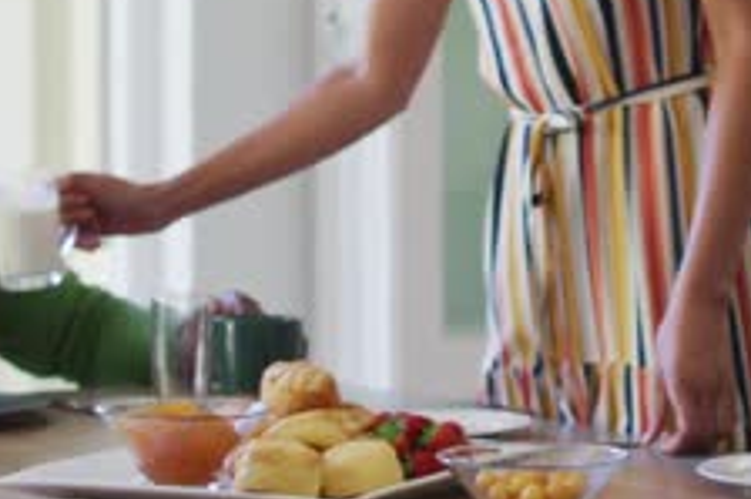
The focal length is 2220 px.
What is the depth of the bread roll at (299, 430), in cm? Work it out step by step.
Endpoints: (266, 422), (350, 437)
Actual size: about 6.4 cm
Apparent size = sqrt((350 - 266)^2 + (437 - 422)^2) = 85 px
Depth = focal length * actual size / apparent size = 2220 * 6.4 / 85 = 167.2 cm
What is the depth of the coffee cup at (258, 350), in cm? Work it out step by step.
Endpoints: (203, 354), (307, 354)
Actual size: about 10.2 cm
Apparent size = 307 - 203 = 104 px
Depth = focal length * actual size / apparent size = 2220 * 10.2 / 104 = 217.7 cm
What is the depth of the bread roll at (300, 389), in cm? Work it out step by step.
Endpoints: (258, 401), (339, 385)
Actual size: about 6.6 cm
Apparent size = sqrt((339 - 258)^2 + (401 - 385)^2) = 83 px
Depth = focal length * actual size / apparent size = 2220 * 6.6 / 83 = 176.5 cm
